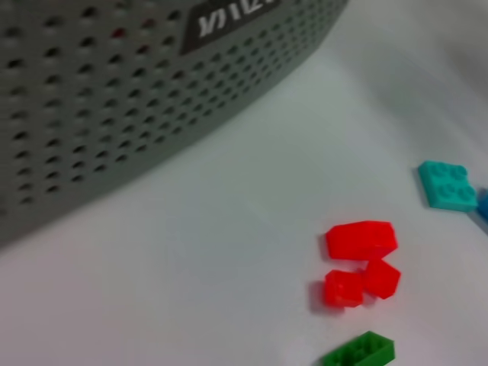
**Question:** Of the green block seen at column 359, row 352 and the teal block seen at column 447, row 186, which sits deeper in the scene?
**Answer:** teal block

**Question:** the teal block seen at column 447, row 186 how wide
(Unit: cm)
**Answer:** 3.4

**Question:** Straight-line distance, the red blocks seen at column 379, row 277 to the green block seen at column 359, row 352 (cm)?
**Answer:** 4.3

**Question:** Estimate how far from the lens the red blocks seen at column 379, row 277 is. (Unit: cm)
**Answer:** 24.6

